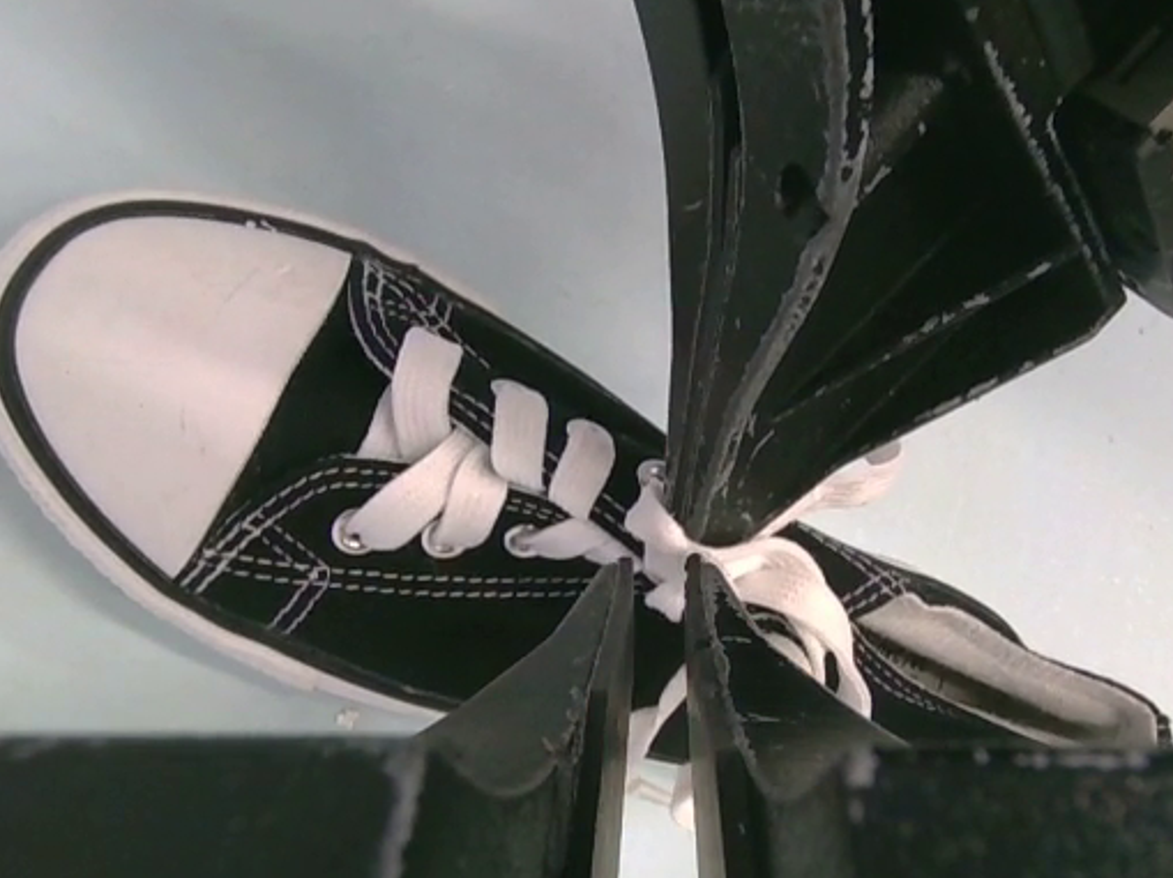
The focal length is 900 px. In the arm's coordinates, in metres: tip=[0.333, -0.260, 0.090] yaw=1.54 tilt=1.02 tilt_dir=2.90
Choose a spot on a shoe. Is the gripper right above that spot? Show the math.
Shoe: pixel (333, 471)
Going straight down, the gripper lands at: (557, 581)
Error right in the picture ≈ -0.052 m
Error up in the picture ≈ 0.020 m
Picture right, in the arm's axes = (cos(yaw), sin(yaw)) = (cos(1.54), sin(1.54)) = (0.031, 1.000)
Picture up, in the arm's axes = (-sin(yaw), cos(yaw)) = (-1.000, 0.031)
Move = error right × picture right + error up × picture up = -0.052 × (0.031, 1.000) + 0.020 × (-1.000, 0.031) = (-0.022, -0.051) m
New position = tip + move = (0.333, -0.260) + (-0.022, -0.051) = (0.311, -0.311) m
Distance to move = √((-0.022)² + (-0.051)²) = 0.056 m
Lined up (within 0.02 m)? 0.056 ≥ 0.02, so no
